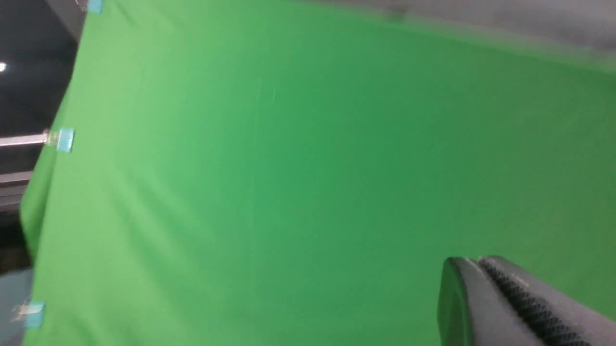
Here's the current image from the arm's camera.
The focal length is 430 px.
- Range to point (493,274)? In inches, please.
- 4.1 inches
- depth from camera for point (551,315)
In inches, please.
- 3.5 inches
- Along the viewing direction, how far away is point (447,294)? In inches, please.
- 4.4 inches
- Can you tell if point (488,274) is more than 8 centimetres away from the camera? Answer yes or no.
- yes
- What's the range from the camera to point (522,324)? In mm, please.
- 89 millimetres
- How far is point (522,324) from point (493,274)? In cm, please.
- 1.6 centimetres
